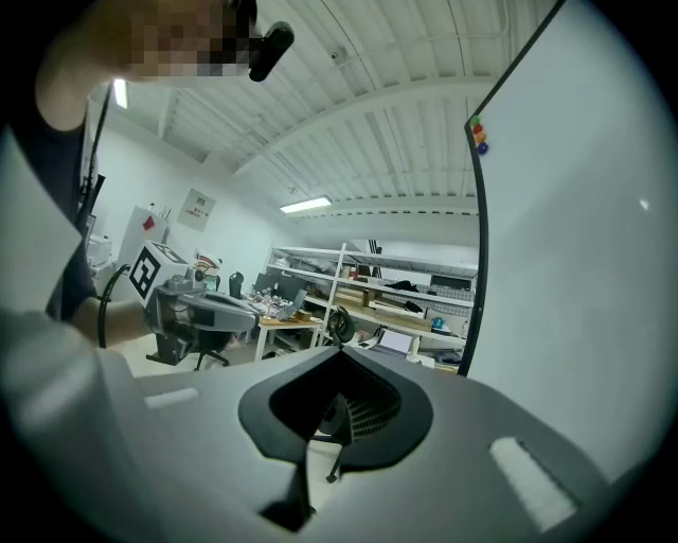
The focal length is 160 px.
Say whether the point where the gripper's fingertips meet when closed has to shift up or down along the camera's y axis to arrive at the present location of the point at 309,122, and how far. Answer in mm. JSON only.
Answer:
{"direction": "up", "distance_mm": 1492}

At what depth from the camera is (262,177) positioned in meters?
2.53

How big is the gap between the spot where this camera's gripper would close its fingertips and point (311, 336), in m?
2.48

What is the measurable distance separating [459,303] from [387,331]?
33.37 inches

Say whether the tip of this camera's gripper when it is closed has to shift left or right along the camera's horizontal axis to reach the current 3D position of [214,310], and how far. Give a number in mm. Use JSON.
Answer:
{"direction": "left", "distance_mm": 145}

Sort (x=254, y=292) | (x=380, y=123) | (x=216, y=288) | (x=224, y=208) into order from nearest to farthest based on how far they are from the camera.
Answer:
(x=380, y=123)
(x=216, y=288)
(x=224, y=208)
(x=254, y=292)

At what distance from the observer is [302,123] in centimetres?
133.5

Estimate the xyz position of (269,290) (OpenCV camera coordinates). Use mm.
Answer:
(-1159, 350, 2415)

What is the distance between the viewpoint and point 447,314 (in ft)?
9.03

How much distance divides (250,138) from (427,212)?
2940mm

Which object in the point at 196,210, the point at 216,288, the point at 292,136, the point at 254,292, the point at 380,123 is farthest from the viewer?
the point at 254,292

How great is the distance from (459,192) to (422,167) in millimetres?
675

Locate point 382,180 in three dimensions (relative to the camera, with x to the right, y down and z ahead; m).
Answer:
(0.572, -1.233, 2.072)

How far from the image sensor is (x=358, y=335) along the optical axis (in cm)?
214.0

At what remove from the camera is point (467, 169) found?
4.503ft

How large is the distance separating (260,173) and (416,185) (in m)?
2.57

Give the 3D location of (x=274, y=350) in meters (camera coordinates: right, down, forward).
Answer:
(-1.092, 1.333, 2.320)

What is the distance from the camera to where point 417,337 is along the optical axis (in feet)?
5.07

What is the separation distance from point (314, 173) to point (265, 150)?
0.81 m

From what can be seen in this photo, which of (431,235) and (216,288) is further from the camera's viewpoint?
(431,235)

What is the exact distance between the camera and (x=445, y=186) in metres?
1.77

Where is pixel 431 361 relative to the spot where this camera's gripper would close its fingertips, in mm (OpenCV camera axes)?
(908, 887, 1263)

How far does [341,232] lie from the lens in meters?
3.31

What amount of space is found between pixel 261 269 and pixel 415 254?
399.2 centimetres

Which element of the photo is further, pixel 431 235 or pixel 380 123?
pixel 431 235

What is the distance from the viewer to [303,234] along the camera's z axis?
3890 millimetres
